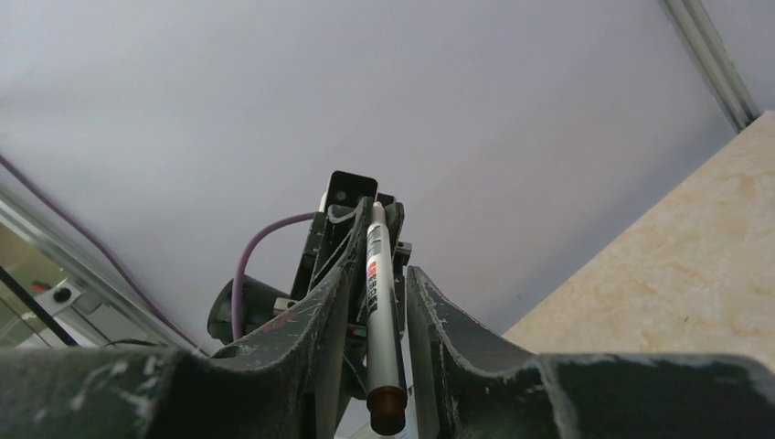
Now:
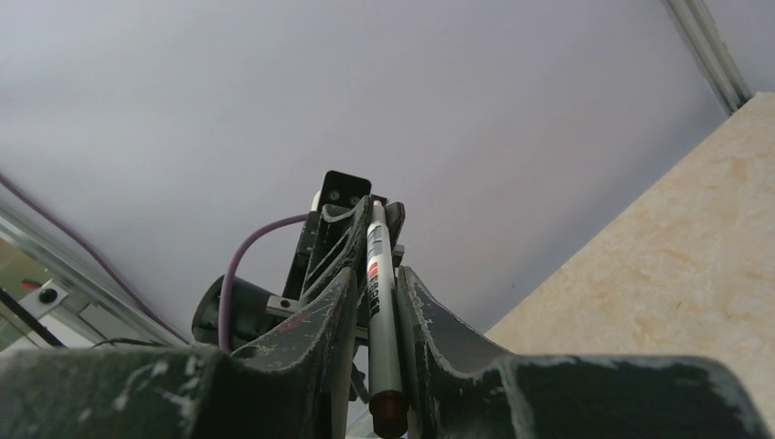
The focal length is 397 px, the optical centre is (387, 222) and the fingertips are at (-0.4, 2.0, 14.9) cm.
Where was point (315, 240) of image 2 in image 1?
[321, 242]
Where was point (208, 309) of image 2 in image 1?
[223, 307]
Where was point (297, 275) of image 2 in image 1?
[304, 277]
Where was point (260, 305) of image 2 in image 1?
[271, 305]
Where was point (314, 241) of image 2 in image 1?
[320, 243]
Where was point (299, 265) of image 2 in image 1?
[306, 267]
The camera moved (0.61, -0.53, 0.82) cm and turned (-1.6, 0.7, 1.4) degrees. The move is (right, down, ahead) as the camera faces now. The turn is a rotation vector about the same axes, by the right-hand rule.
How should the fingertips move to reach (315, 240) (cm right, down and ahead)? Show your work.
In image 1: (321, 242)
Lens distortion: small
Without the rotation = (321, 242) rotated by (1.6, -0.7, -1.4) degrees = (316, 233)
Disparity in y = 233 − 240 = -7 px, too small to triangulate
Depth ≈ 27.3 cm
Right of the camera = (x − centre x) × depth / focal length = (315 − 387) × 27.3 / 397 = -5.0 cm
Down from the camera = (y − centre y) × depth / focal length = (240 − 222) × 27.3 / 397 = 1.2 cm
Offset = (right, down, depth) − fingertips = (-5.0, 1.2, 27.3) − (-0.4, 2.0, 14.9) = (-4.6, -0.8, 12.4) cm
Is that point where the fingertips would close? no
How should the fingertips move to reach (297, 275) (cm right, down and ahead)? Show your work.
In image 1: (304, 277)
Lens distortion: small
Without the rotation = (304, 277) rotated by (1.6, -0.7, -1.4) degrees = (300, 268)
Disparity in y = 268 − 275 = -7 px, too small to triangulate
Depth ≈ 27.1 cm
Right of the camera = (x − centre x) × depth / focal length = (297 − 387) × 27.1 / 397 = -6.1 cm
Down from the camera = (y − centre y) × depth / focal length = (275 − 222) × 27.1 / 397 = 3.6 cm
Offset = (right, down, depth) − fingertips = (-6.1, 3.6, 27.1) − (-0.4, 2.0, 14.9) = (-5.7, 1.6, 12.2) cm
Is that point where the fingertips would close? no
